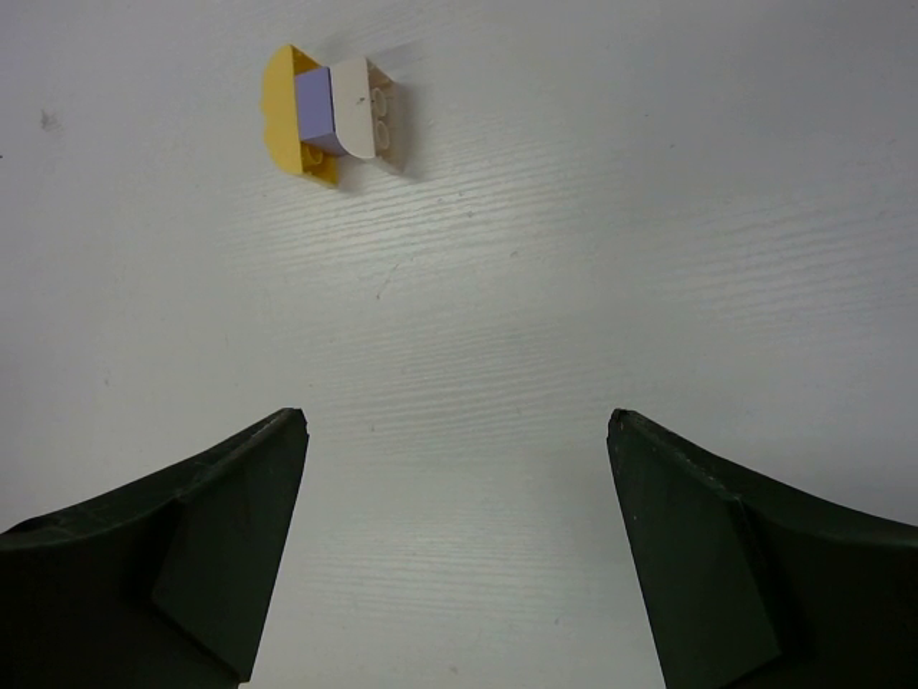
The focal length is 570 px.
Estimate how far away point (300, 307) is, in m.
0.307
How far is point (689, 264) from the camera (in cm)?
23.9
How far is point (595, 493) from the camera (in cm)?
25.7
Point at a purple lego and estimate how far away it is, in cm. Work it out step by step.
Pixel: (310, 85)
Opposite edges: (308, 73), (323, 150)
Apparent size = sqrt((323 - 308)^2 + (150 - 73)^2) = 78 px
True size ≈ 3.5 cm
Distance = focal length * true size / apparent size = 570 * 3.5 / 78 = 25.6 cm
